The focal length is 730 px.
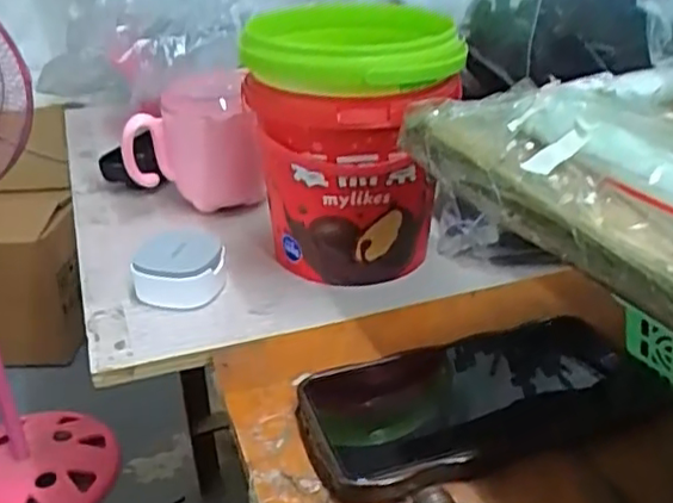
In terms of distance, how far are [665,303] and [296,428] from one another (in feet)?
0.631

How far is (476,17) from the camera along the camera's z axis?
1.523 ft

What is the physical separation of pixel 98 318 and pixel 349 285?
0.154m

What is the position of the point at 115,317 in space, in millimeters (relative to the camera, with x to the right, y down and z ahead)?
(-134, 40, 443)

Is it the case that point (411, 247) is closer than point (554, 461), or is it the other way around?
point (554, 461)

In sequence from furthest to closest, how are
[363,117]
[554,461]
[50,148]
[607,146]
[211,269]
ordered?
[50,148]
[211,269]
[363,117]
[554,461]
[607,146]

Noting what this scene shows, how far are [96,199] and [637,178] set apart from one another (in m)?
0.453

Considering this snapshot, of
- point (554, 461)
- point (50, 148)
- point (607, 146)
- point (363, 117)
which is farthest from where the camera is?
point (50, 148)

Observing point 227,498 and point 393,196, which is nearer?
point 393,196

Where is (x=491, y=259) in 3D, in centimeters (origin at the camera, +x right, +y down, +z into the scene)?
(10.6, 0.5, 49.9)

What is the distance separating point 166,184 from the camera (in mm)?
574

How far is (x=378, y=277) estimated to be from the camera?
1.544 feet

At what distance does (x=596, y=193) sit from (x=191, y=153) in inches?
13.71

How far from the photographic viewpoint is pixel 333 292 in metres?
0.461

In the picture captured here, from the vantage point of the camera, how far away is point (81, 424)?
1.361 metres

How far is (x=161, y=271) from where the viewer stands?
44.3 centimetres

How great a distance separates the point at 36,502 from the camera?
47.59 inches

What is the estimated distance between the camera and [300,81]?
40.2 cm

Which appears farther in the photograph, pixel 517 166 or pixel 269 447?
pixel 269 447

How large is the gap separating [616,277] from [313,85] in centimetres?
21.8

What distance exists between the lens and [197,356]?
41.4cm

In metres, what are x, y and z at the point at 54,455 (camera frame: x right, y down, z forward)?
(-0.490, 0.355, 1.269)

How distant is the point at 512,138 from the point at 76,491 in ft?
3.763
